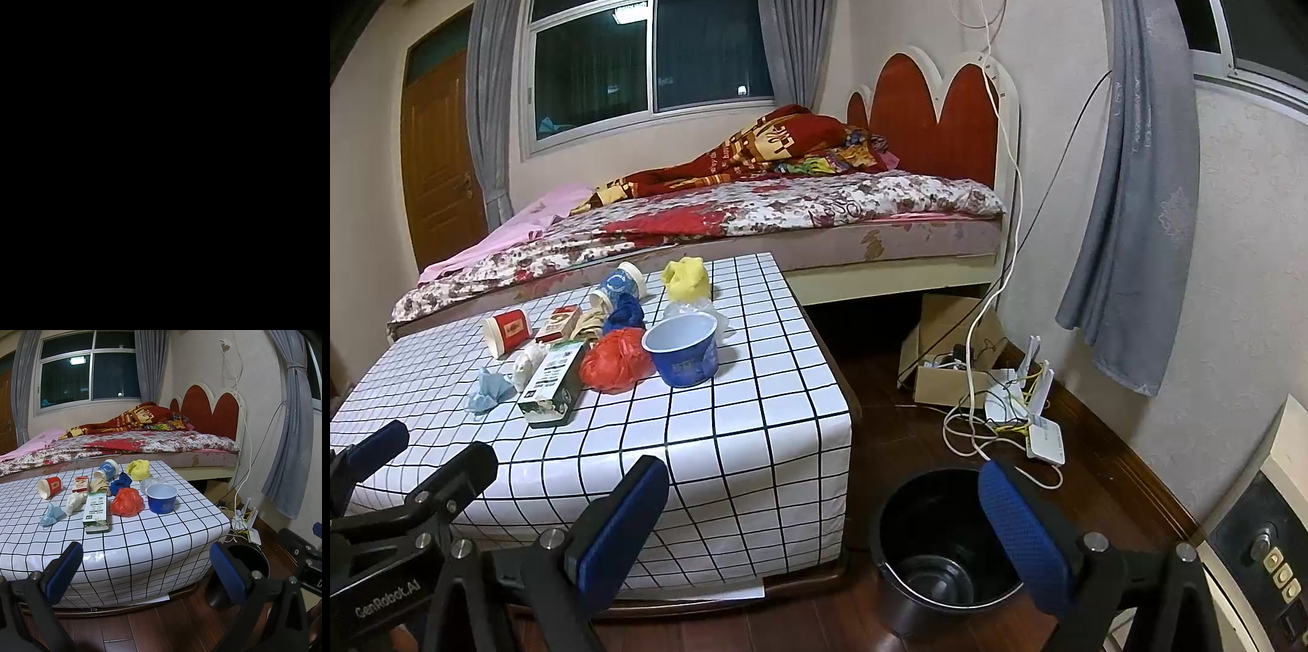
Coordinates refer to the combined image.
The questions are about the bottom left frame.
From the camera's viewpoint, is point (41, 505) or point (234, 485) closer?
point (41, 505)

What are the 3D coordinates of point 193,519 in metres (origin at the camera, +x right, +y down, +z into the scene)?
(0.081, 0.068, 0.359)

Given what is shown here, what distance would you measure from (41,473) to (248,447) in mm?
1404

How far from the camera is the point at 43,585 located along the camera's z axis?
0.168ft

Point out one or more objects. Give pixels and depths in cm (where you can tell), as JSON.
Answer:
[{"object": "checked white cloth", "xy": [154, 538], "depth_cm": 29.8}, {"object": "red paper cup", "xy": [49, 486], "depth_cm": 39.7}, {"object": "blue paper cup", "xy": [107, 470], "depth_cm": 51.5}, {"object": "green-and-white carton", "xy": [96, 512], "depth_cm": 30.9}, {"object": "blue bowl", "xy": [161, 498]}, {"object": "blue wad", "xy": [120, 484], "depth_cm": 42.6}]

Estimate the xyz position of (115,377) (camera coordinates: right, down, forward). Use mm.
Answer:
(-613, -1683, 1699)

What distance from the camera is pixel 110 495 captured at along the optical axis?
44.7 centimetres

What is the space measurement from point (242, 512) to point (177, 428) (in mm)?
1054

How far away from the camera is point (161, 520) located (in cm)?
35.3

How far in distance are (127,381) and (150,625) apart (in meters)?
2.60

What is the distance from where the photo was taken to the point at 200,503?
42.0 cm

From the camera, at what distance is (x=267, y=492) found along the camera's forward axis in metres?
0.76

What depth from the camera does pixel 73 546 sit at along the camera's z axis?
3.58 inches

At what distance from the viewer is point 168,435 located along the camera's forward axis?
4.040 feet

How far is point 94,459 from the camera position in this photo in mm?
714

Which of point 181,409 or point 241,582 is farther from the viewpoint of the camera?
point 181,409

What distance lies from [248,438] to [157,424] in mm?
925
